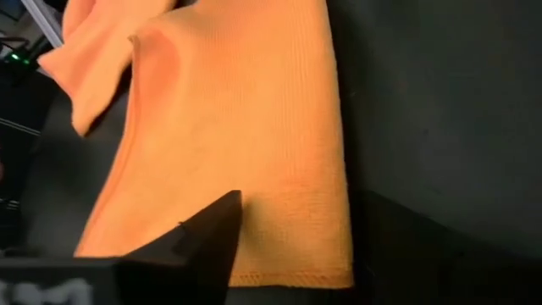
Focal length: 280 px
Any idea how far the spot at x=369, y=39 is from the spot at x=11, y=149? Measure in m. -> about 0.410 meters
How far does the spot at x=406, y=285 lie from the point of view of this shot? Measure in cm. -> about 7.3 centimeters
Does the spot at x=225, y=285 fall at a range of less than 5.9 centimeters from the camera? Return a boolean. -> false
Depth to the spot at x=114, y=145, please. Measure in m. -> about 0.223 meters
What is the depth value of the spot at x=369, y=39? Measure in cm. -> about 12.8 centimeters
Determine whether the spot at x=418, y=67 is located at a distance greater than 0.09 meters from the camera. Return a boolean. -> true
